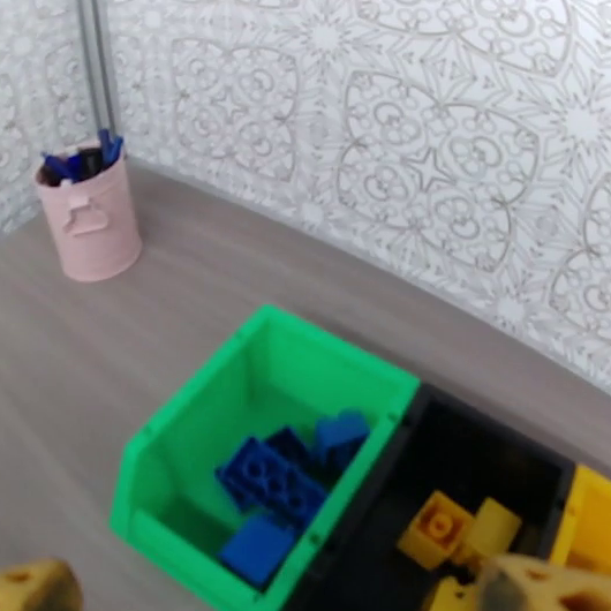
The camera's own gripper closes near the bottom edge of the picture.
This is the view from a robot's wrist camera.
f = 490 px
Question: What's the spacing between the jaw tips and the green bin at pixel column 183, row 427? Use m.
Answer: The separation between the fingertips and the green bin measures 0.216 m.

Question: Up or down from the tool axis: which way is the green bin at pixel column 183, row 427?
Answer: In the gripper's own frame, pointing straight at the green bin at pixel column 183, row 427 requires the gripper to move down.

